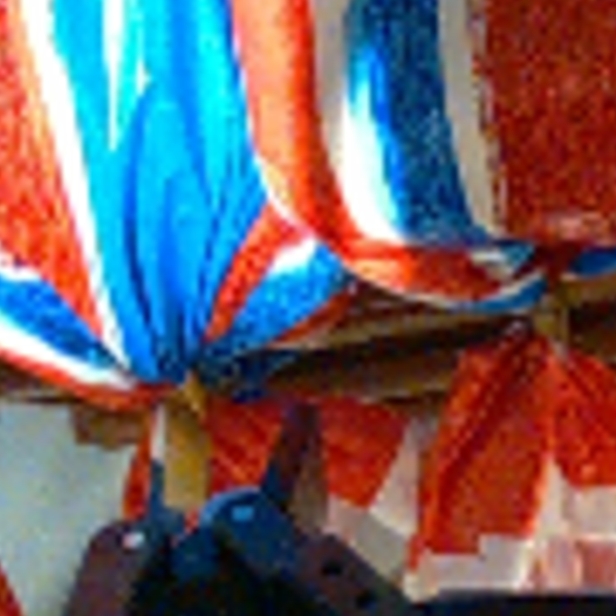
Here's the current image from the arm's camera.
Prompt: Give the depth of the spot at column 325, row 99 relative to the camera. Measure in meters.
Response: 0.154 meters

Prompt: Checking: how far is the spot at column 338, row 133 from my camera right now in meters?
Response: 0.155 meters

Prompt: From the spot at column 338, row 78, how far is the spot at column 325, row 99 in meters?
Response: 0.003 meters

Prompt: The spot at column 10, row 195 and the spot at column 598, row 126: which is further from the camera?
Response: the spot at column 10, row 195

